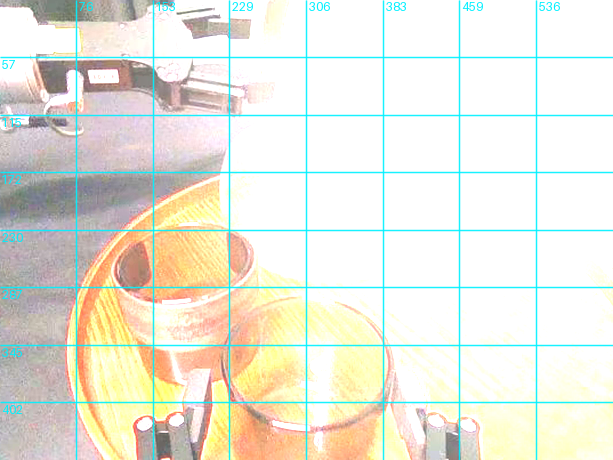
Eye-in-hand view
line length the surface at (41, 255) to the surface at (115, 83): 140 millimetres
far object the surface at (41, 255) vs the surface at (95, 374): the surface at (41, 255)
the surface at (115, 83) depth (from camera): 295 millimetres
